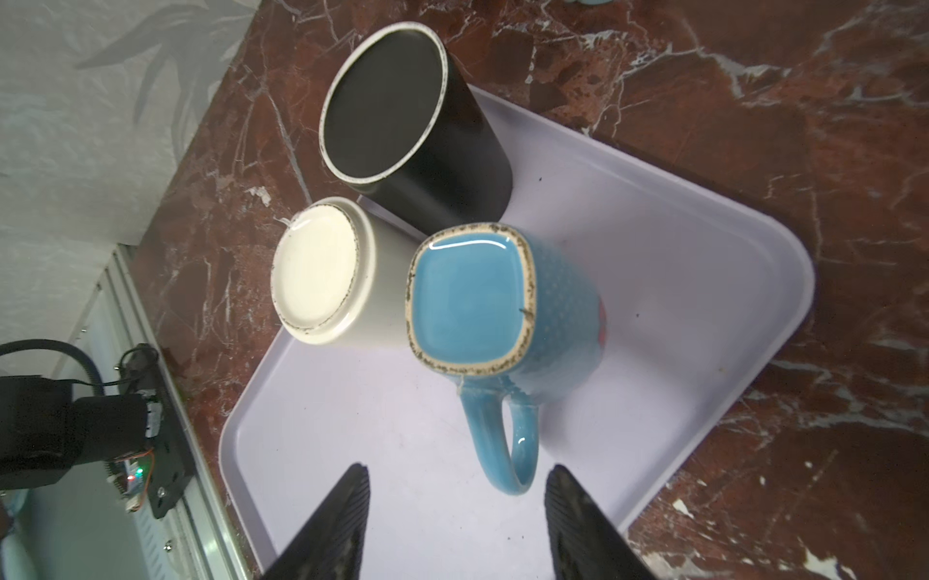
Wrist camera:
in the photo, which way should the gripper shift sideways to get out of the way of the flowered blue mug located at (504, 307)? left
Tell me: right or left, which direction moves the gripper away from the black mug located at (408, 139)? right
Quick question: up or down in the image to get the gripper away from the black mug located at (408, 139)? down
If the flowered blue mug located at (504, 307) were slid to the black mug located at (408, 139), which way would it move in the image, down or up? up
